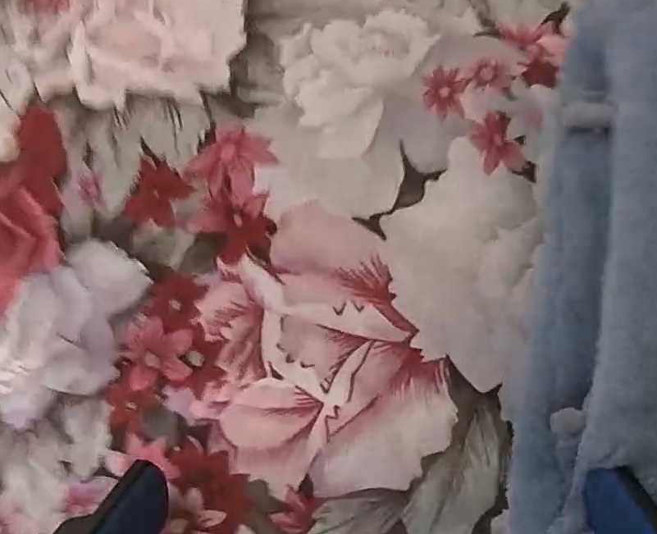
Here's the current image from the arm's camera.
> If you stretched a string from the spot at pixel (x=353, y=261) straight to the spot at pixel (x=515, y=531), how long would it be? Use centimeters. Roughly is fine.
Approx. 7cm
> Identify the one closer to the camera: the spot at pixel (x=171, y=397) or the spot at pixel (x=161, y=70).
The spot at pixel (x=171, y=397)
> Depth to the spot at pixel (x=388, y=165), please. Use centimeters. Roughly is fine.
Approx. 13cm
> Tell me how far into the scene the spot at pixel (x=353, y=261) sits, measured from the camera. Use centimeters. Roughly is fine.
Approx. 12cm
